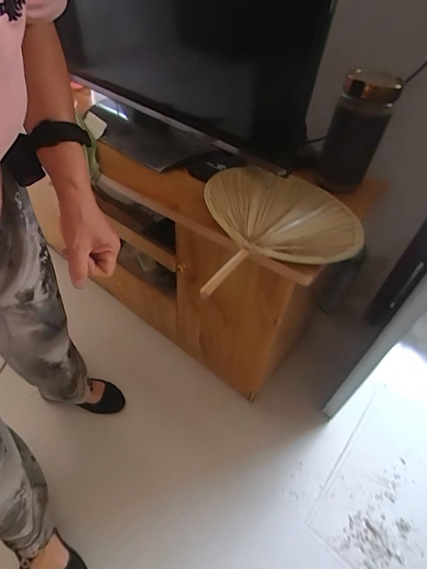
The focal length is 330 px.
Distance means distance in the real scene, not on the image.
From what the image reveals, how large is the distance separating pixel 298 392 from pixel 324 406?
0.320ft

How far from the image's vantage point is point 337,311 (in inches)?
49.98

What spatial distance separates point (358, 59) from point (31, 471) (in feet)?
3.76

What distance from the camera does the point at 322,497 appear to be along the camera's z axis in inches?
34.98

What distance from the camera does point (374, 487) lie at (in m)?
0.93

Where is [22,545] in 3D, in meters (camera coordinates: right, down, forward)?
(-0.391, 0.536, 0.683)

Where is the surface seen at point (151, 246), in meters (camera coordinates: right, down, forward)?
(-0.165, -0.101, 0.881)

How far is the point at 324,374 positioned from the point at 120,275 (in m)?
0.73

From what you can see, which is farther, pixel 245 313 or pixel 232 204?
pixel 245 313

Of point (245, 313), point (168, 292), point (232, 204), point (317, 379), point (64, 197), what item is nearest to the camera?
point (64, 197)

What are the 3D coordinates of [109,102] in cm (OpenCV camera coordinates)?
(-32.8, -57.4, 104.5)

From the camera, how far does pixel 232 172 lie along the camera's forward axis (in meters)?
0.74

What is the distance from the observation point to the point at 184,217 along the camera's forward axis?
2.176 feet

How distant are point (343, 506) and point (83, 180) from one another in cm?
100.0

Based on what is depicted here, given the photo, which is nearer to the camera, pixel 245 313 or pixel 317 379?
pixel 245 313

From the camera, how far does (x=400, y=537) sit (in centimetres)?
86.0

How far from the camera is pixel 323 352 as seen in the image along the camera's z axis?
42.58 inches

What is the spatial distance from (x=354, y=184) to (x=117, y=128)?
2.030 ft

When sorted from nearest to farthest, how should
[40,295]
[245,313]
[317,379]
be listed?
1. [40,295]
2. [245,313]
3. [317,379]

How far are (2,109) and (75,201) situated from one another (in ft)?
0.52

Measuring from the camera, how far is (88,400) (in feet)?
3.17

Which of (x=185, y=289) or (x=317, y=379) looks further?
(x=317, y=379)

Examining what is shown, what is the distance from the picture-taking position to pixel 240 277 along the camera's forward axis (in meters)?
0.72
